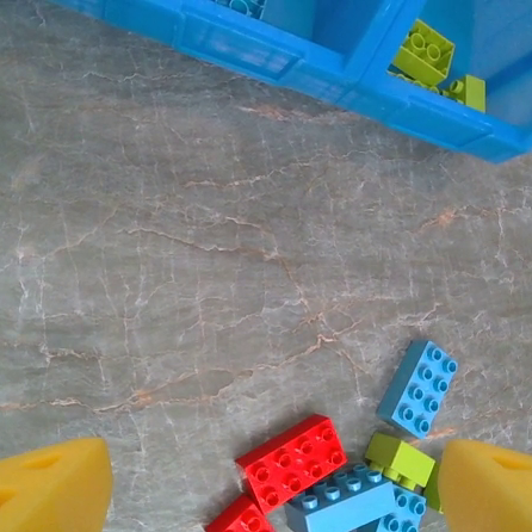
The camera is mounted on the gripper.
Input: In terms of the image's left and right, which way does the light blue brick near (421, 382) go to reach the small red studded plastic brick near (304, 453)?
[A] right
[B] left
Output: [B]
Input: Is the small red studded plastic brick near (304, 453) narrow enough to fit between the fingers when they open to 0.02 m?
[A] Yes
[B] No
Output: [B]
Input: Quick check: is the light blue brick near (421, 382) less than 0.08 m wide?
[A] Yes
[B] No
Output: [A]
